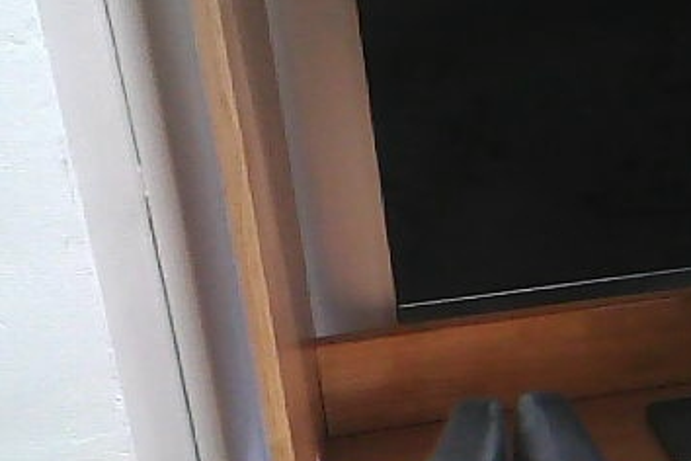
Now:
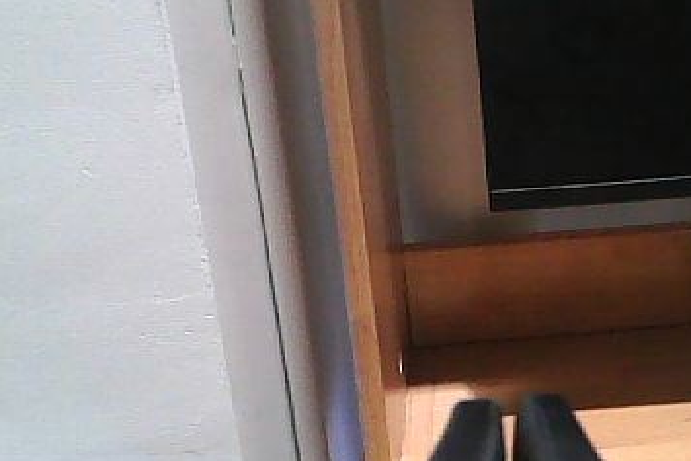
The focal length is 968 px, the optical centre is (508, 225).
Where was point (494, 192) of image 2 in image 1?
[402, 304]
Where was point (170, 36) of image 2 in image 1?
[78, 191]
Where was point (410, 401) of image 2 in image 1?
out of view
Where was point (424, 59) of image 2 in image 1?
[327, 161]
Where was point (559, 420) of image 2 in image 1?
on the gripper
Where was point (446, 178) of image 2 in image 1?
[353, 272]
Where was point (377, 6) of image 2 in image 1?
[278, 115]
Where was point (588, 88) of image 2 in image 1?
[486, 206]
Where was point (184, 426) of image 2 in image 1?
out of view
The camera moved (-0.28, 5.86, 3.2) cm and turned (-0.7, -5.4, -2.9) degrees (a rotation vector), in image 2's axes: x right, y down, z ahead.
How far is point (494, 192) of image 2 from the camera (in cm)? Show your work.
Match in image 1: (402, 304)
Lens distortion: small
Without the rotation = (402, 304) rotated by (0.7, 5.4, 2.9) degrees = (490, 289)
Parallax in y = 289 - 192 = 97 px
Pixels from centre = 289 - 225 = 64 px
Depth = (focal length · move down - pixels from centre · move ahead) / parallax = (968 · 5.86 - 64 · 3.2) / 97 = (5672.48 - 204.8) / 97 = 5467.68 / 97 = 56.4 cm
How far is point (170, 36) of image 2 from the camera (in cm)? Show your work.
Match in image 1: (78, 191)
Lens distortion: small
Without the rotation = (78, 191) rotated by (0.7, 5.4, 2.9) degrees = (185, 162)
Parallax in y = 162 - 36 = 126 px
Pixels from centre = 162 - 225 = -63 px
Depth = (focal length · move down - pixels from centre · move ahead) / parallax = (968 · 5.86 - (-63) · 3.2) / 126 = (5672.48 - (-201.6)) / 126 = 5874.08 / 126 = 46.6 cm
